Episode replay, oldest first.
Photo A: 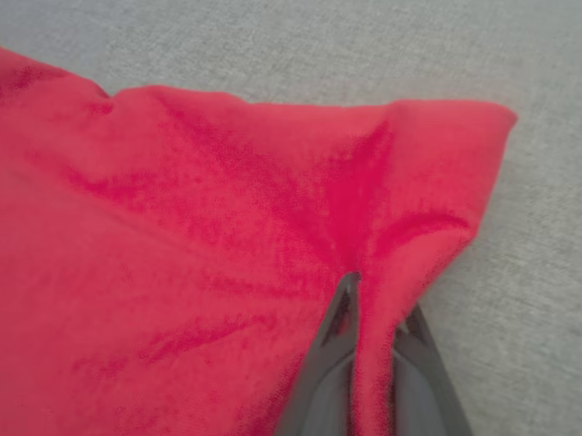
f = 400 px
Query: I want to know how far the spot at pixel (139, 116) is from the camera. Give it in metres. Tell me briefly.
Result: I'd say 0.137 m.
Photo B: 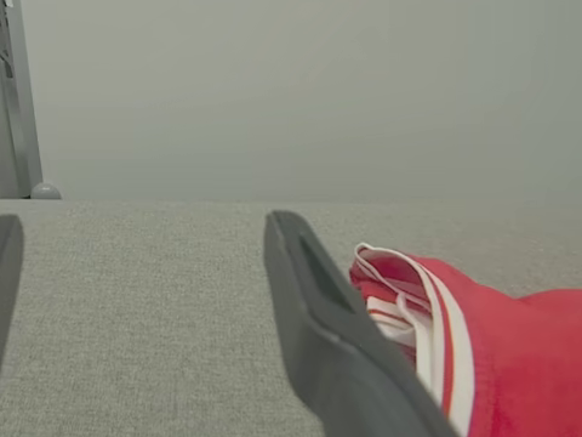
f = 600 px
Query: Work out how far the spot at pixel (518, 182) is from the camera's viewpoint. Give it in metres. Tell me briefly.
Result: Somewhere near 0.747 m.
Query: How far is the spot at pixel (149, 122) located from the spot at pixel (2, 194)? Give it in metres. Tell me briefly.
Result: Just about 0.217 m.
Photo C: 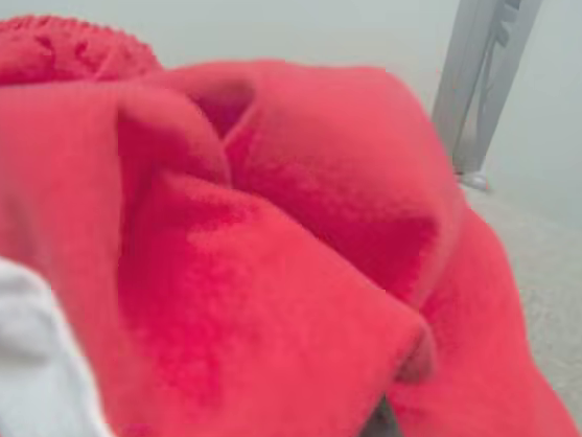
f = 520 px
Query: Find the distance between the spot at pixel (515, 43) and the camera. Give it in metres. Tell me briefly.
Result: 0.505 m from the camera.
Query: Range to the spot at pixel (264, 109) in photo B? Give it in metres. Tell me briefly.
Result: Close to 0.681 m.
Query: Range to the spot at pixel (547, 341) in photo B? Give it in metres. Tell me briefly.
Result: Depth: 0.287 m.
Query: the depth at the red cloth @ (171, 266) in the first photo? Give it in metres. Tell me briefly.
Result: 0.111 m, roughly.
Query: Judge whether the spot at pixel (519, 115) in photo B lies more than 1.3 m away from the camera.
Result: nope
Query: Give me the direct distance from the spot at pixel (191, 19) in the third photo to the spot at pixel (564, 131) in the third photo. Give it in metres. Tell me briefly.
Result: Roughly 0.473 m.
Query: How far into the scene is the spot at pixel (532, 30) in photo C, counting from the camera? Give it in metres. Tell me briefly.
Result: The camera is 0.493 m from the spot at pixel (532, 30) in photo C.
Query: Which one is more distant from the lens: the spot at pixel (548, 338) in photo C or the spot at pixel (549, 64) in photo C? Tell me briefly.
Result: The spot at pixel (549, 64) in photo C is deeper.
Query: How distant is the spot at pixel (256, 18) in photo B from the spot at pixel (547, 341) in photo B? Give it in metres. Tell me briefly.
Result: About 0.454 m apart.
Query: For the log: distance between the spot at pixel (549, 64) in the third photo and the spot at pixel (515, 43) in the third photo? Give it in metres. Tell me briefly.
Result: I'd say 0.038 m.
